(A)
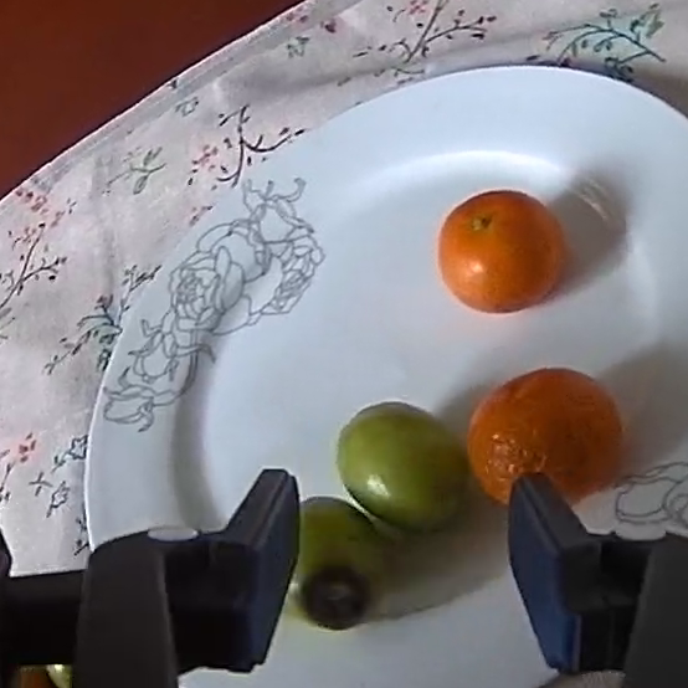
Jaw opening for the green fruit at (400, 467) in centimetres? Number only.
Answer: 3.4
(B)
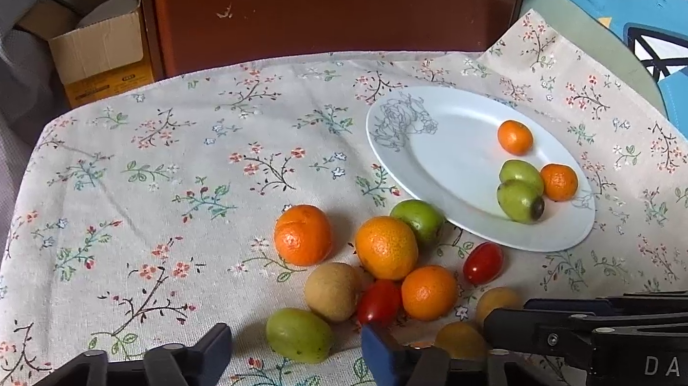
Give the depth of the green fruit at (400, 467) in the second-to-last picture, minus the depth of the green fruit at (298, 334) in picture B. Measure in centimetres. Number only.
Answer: 5.2
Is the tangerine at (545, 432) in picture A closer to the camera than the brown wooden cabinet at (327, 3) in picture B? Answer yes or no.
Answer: Yes
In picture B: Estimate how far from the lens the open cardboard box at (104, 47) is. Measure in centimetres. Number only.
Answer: 36.5
